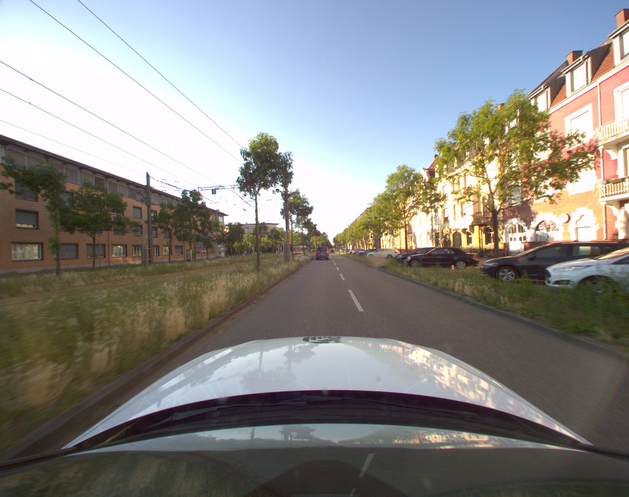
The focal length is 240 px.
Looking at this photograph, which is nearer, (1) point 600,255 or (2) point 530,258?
(1) point 600,255

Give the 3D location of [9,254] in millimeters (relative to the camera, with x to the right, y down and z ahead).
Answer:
(-32185, 733, 24495)

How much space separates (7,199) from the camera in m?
24.5

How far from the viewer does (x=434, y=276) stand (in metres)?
9.60

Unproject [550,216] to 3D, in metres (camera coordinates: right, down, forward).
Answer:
(17.63, -2.30, 17.88)

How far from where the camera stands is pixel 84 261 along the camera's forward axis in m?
32.0

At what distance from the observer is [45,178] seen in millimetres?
12724

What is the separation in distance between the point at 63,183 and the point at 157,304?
1476cm

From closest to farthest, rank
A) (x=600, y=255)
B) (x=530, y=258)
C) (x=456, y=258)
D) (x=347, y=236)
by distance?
(x=600, y=255)
(x=530, y=258)
(x=456, y=258)
(x=347, y=236)

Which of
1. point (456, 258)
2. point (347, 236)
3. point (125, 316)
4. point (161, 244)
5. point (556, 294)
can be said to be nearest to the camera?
point (125, 316)

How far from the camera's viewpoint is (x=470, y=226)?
87.5 feet

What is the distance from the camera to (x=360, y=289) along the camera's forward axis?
8801mm

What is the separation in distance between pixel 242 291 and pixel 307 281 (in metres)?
5.04

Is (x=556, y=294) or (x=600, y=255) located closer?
(x=556, y=294)

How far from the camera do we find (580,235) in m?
16.0

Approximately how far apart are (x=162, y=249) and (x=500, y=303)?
55.6 m

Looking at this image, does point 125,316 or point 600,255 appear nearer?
point 125,316

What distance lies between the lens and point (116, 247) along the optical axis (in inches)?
1471

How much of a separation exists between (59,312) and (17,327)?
1748mm

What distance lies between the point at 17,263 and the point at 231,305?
1405 inches

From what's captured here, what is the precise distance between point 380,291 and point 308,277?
17.2 feet

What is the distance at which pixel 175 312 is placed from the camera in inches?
160

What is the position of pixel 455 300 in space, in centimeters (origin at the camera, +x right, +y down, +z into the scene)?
(390, 150, 674)
